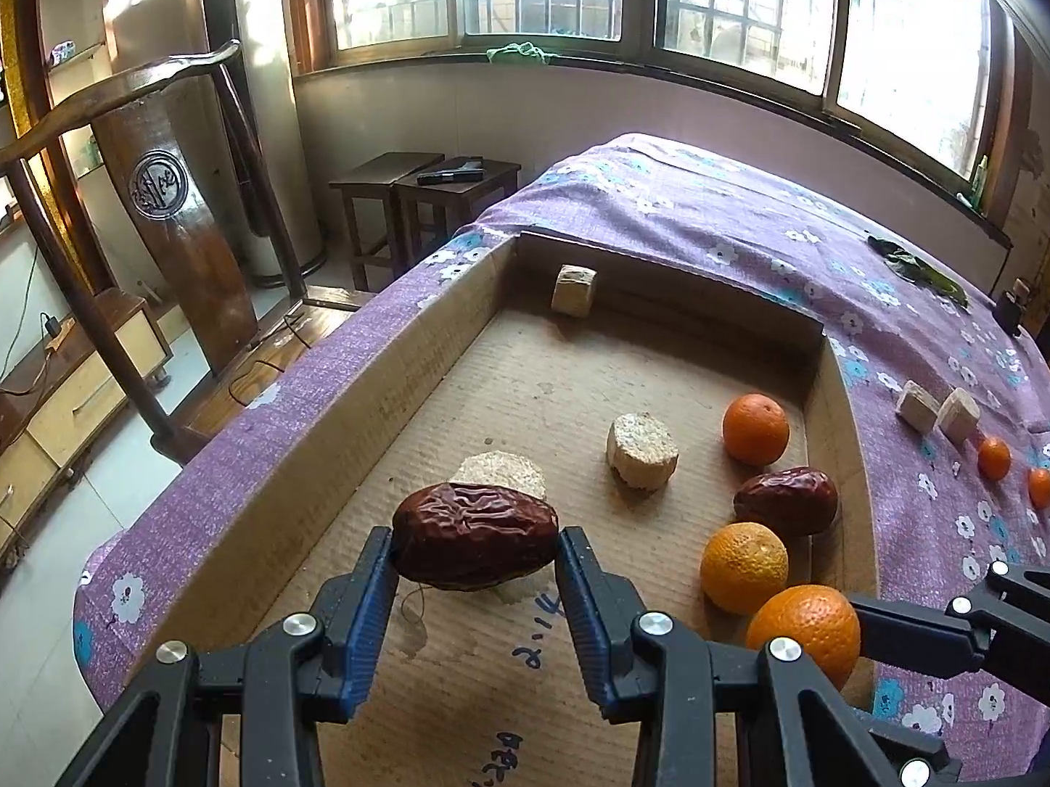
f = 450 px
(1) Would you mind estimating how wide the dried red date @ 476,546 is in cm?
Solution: 2.8 cm
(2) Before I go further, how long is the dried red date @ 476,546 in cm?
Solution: 4.2 cm
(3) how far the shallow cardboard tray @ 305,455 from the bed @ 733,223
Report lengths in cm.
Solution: 45.8 cm
